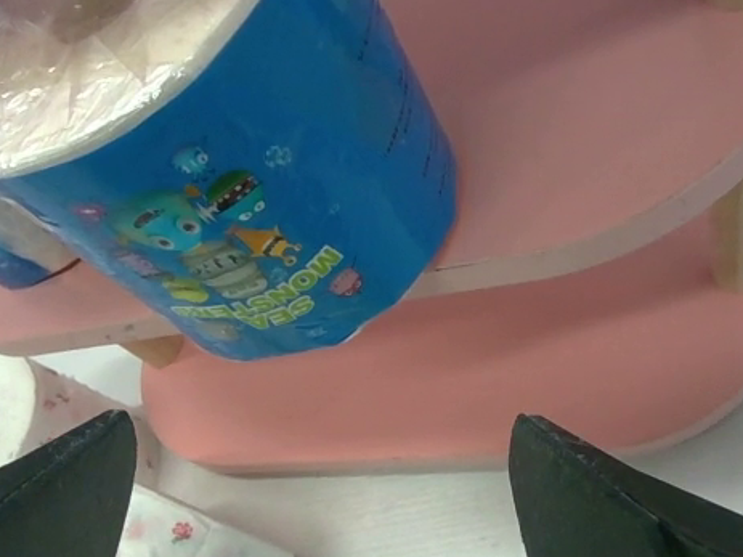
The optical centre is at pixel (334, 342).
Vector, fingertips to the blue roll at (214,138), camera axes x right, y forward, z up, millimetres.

(-23, -1, 62)

